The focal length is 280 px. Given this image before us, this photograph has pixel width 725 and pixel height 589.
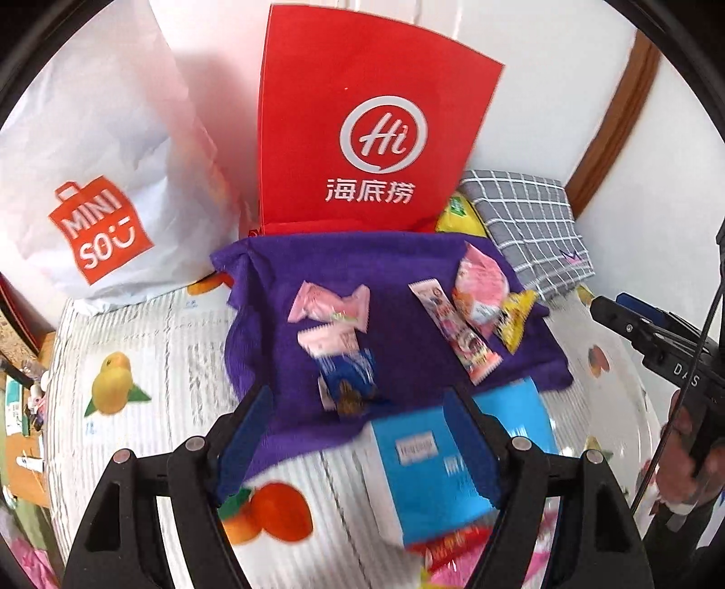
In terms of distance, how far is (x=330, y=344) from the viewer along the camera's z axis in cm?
23.3

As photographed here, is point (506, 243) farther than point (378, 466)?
Yes

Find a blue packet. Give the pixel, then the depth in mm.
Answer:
[349, 376], 203 mm

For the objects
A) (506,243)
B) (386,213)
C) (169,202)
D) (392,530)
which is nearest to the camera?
(392,530)

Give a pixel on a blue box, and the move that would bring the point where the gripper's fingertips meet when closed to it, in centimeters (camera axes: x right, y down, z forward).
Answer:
(435, 467), offset (4.9, 6.0, 2.0)

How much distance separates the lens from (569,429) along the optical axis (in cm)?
24.2

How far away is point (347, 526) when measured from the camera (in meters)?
0.17

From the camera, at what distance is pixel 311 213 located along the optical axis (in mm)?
276

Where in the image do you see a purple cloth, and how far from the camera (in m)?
(408, 358), 0.261 m

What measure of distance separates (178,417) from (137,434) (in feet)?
0.15

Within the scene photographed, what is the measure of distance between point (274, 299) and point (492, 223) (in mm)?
311

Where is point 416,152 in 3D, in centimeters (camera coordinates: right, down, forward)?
(5.9, -16.1, 24.0)

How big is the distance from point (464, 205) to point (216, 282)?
1.154 feet

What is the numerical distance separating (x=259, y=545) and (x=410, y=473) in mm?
127

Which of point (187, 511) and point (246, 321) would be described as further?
point (246, 321)

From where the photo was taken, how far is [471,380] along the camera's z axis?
25.7 cm

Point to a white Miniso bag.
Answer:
(100,181)

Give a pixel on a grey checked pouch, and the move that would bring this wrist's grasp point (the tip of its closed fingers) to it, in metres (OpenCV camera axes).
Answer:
(530, 222), offset (0.306, -0.198, 0.274)

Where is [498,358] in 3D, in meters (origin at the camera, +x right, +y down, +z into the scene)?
(0.142, 0.044, 0.255)

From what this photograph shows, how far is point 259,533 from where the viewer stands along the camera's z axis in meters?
0.15

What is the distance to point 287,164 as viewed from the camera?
21.9 cm

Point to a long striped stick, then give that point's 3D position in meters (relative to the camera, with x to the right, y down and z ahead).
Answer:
(453,331), at (0.098, 0.017, 0.272)

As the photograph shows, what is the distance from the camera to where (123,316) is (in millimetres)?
223
